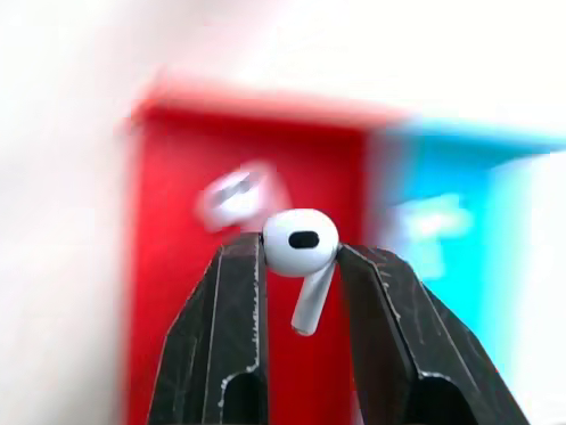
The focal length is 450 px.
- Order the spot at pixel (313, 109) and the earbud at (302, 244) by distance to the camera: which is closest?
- the earbud at (302, 244)
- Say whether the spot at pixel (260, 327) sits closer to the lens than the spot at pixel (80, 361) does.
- yes
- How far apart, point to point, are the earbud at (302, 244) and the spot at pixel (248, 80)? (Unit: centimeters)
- 7.9 centimeters
